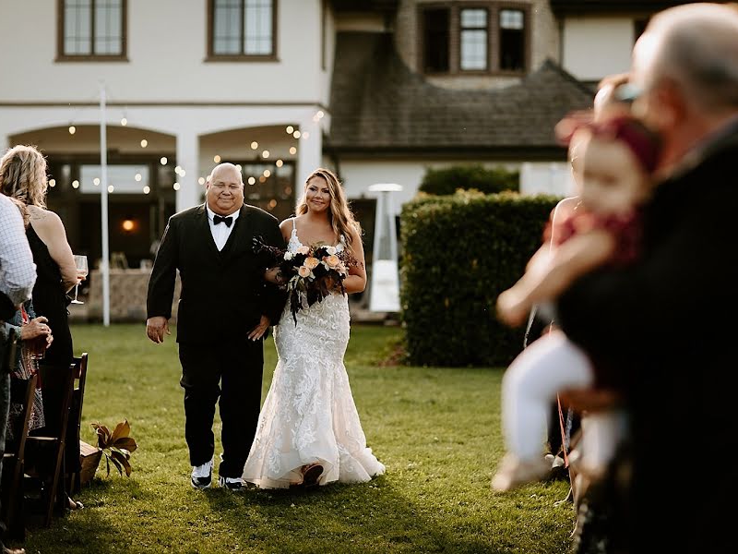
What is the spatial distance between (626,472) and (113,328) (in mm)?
18732

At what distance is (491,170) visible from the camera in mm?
23261

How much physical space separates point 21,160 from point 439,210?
343 inches

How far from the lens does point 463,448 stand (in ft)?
28.8

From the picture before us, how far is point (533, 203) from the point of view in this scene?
14.3 m

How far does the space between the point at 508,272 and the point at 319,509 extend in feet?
27.0

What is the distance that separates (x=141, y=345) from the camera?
55.0ft

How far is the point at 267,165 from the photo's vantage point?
24694 millimetres

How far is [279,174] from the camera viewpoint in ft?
80.8

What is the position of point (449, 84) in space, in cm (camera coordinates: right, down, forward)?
(204, -487, 2543)

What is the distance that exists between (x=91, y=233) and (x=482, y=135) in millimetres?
9989

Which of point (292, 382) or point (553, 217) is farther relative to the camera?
point (292, 382)

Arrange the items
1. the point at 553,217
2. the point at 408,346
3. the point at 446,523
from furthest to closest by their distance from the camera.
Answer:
the point at 408,346, the point at 446,523, the point at 553,217

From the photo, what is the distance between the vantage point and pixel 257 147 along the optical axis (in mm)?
24678

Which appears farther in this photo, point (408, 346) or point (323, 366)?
point (408, 346)

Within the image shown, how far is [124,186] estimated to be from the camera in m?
25.0

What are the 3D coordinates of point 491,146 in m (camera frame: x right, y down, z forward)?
(2.91, -3.11, 23.95)

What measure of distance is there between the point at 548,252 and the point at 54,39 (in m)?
22.8

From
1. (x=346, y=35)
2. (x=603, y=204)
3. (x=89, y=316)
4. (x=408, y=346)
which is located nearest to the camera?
(x=603, y=204)

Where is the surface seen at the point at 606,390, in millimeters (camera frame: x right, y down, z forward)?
(552, 263, 2338)

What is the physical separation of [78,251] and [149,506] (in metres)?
20.0

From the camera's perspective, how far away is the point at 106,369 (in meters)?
13.7

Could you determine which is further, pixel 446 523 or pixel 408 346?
pixel 408 346
